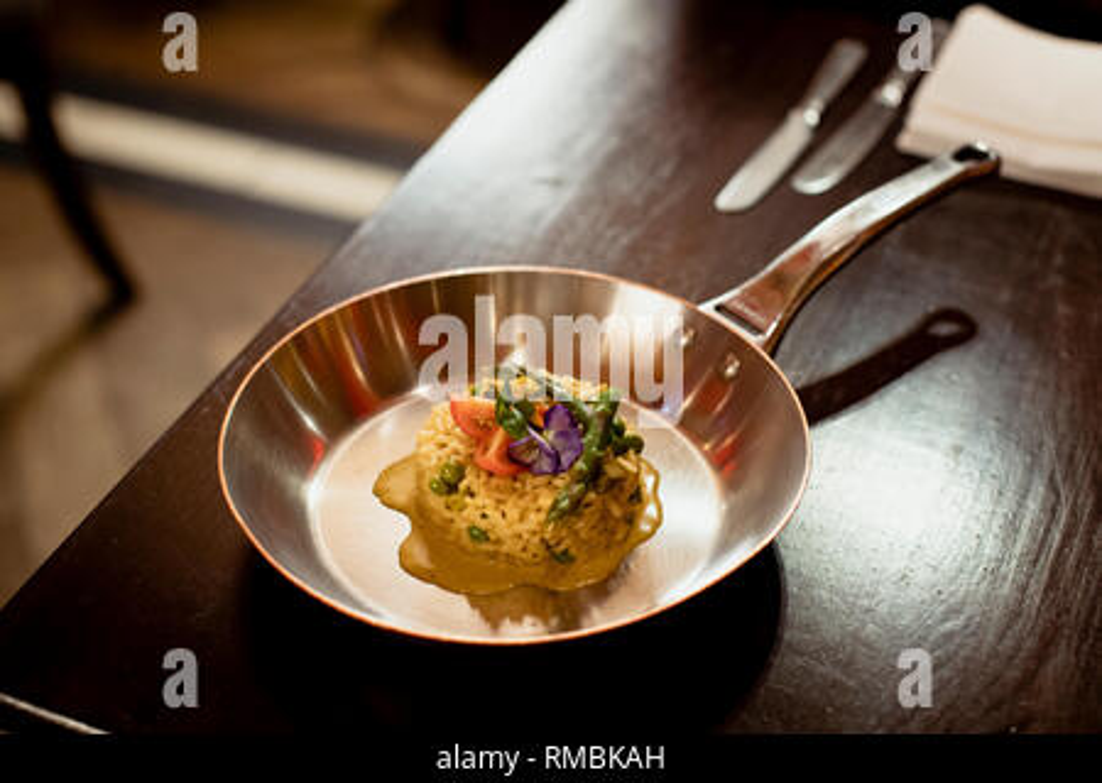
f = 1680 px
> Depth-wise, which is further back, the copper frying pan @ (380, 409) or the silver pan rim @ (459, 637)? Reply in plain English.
Between the copper frying pan @ (380, 409) and the silver pan rim @ (459, 637), the one lying at greater depth is the copper frying pan.
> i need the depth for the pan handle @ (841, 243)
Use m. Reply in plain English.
In this image, the depth of the pan handle @ (841, 243) is roughly 0.791 meters.
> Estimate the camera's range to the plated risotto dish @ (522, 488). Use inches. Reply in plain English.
The camera is separated from the plated risotto dish @ (522, 488) by 27.4 inches.
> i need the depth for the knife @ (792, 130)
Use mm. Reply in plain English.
The range from the camera to the knife @ (792, 130) is 971 millimeters.
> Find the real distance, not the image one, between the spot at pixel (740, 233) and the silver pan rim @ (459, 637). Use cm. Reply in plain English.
Taking depth into account, the spot at pixel (740, 233) and the silver pan rim @ (459, 637) are 35.2 centimeters apart.
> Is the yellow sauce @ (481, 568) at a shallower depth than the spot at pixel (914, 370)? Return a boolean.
true
